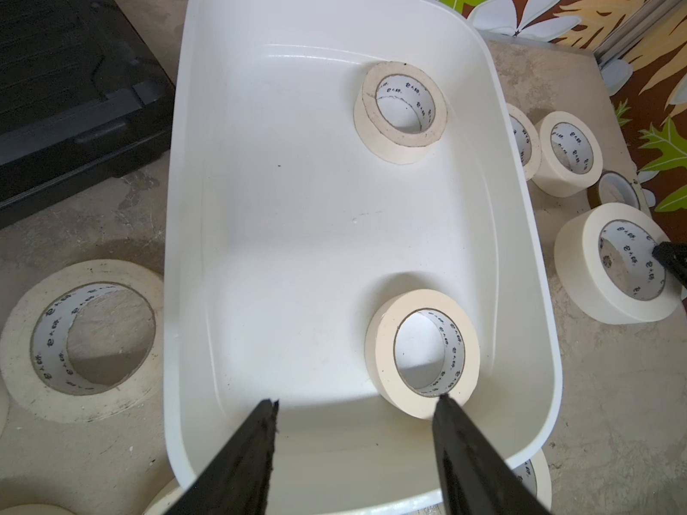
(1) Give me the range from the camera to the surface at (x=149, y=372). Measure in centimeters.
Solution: 24.0 cm
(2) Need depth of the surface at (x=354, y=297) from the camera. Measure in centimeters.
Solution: 32.0 cm
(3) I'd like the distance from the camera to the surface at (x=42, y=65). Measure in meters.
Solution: 0.235 m
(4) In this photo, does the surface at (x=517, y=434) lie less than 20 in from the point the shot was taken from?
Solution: yes
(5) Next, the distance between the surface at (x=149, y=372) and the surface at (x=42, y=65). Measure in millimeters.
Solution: 237 mm
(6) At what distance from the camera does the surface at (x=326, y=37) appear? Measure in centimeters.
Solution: 35.7 cm
